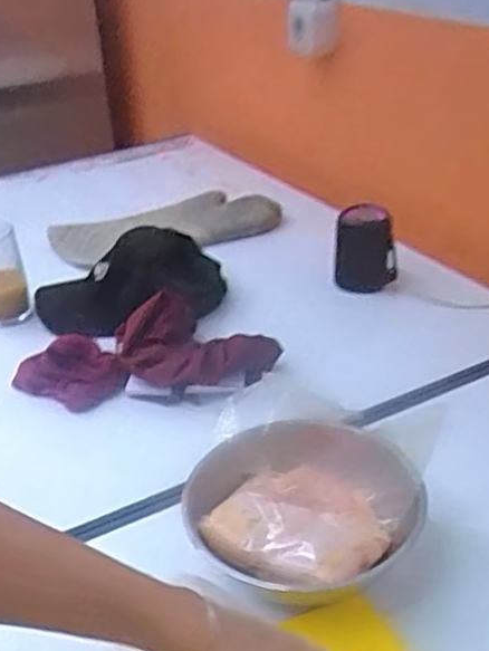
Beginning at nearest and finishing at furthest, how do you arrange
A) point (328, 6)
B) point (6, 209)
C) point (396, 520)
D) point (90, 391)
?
1. point (396, 520)
2. point (90, 391)
3. point (328, 6)
4. point (6, 209)

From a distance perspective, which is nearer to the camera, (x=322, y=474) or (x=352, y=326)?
(x=322, y=474)

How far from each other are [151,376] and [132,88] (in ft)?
4.778

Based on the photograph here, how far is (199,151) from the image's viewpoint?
1.659 m

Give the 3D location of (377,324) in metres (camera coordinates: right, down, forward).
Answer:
(0.192, 0.000, 1.049)

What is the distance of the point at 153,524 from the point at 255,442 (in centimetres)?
13.2

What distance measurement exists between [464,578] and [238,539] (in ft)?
0.663

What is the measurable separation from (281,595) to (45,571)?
19.9cm

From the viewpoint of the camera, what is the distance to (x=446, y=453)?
0.731 meters

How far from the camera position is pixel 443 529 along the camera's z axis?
644 millimetres

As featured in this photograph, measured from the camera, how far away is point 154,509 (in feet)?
2.240

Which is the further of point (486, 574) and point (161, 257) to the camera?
point (161, 257)

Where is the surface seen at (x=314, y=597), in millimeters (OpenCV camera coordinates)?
(51, 199, 510)

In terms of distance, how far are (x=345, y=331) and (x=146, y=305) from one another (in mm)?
307

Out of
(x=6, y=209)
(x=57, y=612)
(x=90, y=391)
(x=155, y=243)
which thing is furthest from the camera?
(x=6, y=209)

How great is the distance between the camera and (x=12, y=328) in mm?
1020

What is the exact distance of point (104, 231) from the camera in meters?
1.259

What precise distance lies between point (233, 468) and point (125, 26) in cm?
165.8

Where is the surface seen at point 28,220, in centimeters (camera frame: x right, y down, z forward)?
(-44.9, -21.6, 150.6)

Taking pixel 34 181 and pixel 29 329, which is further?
pixel 34 181

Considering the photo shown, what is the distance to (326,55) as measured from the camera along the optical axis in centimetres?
136.6

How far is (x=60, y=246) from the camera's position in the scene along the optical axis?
124.9 cm

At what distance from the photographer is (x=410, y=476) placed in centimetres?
59.9
